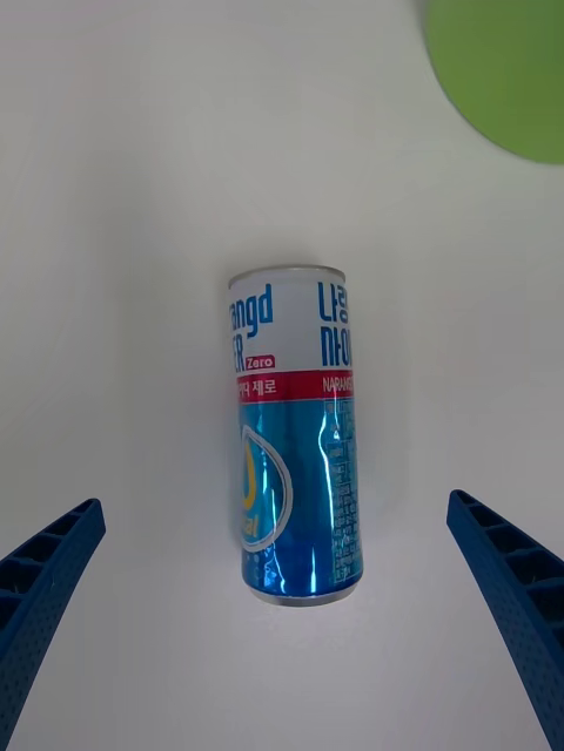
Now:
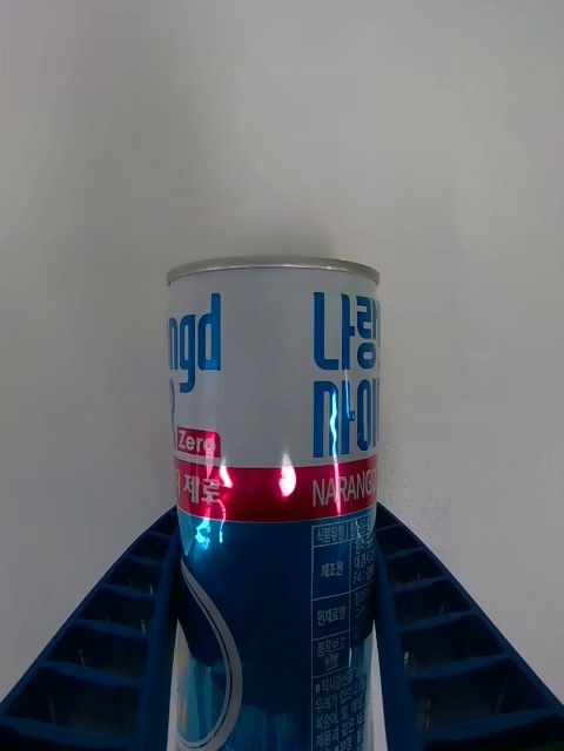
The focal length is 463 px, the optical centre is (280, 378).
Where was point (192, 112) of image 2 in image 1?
[195, 191]
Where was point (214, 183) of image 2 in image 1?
[212, 233]
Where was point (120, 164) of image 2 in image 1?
[154, 226]
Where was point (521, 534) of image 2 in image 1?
[428, 439]
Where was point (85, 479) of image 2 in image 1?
[143, 419]
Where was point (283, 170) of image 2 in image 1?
[254, 222]
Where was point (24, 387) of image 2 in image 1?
[102, 365]
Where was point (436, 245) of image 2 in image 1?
[354, 260]
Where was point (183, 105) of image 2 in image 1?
[190, 188]
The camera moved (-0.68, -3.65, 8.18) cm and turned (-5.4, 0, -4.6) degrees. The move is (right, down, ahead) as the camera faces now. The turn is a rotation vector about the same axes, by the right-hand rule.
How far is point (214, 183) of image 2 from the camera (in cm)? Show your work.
Match in image 1: (212, 233)
Lens distortion: small
Without the rotation = (212, 233) rotated by (5.4, 0, 4.6) degrees = (224, 178)
Parallax in x = 224 - 214 = 10 px
Pixels from centre = 224 - 280 = -56 px
Depth = (focal length * move right - pixels from centre * move ahead) / parallax = (463 * (-0.68) - (-56) * 8.18) / 10 = (-314.84 - (-458.08)) / 10 = 143.24 / 10 = 14.3 cm
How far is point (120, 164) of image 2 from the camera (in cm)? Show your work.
Match in image 1: (154, 226)
Lens distortion: small
Without the rotation = (154, 226) rotated by (5.4, 0, 4.6) degrees = (164, 166)
Parallax in x = 164 - 120 = 44 px
Pixels from centre = 164 - 280 = -116 px
Depth = (focal length * move right - pixels from centre * move ahead) / parallax = (463 * (-0.68) - (-116) * 8.18) / 44 = (-314.84 - (-948.88)) / 44 = 634.04 / 44 = 14.4 cm
